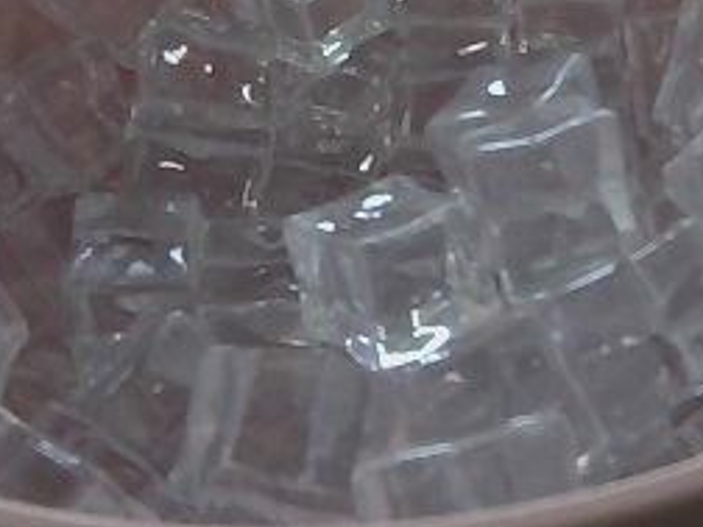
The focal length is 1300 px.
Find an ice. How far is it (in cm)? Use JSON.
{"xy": [358, 277], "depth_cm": 19.7}
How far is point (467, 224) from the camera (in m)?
0.201
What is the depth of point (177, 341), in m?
0.199
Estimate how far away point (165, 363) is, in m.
0.195
